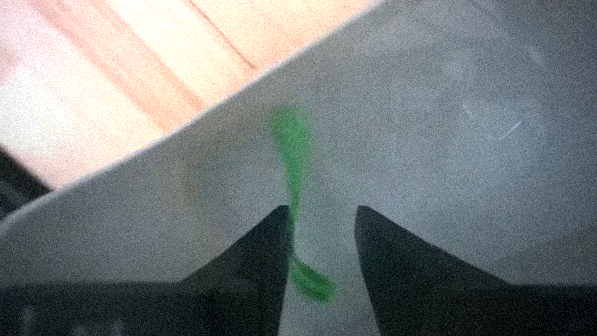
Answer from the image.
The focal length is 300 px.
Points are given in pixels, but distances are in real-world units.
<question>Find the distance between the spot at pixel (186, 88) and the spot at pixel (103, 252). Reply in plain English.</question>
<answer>Somewhere around 10.0 cm.</answer>
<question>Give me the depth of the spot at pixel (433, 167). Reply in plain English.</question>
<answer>13.4 cm or so.</answer>
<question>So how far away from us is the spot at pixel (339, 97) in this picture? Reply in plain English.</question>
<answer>The spot at pixel (339, 97) sits about 12.4 cm away.</answer>
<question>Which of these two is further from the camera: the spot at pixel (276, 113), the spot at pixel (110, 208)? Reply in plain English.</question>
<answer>My answer is the spot at pixel (110, 208).</answer>
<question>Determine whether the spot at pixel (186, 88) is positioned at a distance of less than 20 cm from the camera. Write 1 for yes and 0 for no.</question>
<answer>1</answer>
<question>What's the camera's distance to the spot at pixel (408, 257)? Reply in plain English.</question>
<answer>6.8 cm or so.</answer>
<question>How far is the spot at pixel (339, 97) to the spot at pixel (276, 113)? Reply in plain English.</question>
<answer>~2.7 cm</answer>
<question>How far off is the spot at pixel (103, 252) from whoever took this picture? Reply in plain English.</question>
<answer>Roughly 16.0 cm.</answer>
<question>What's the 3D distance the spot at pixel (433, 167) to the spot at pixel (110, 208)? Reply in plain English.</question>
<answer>Around 15.7 cm.</answer>
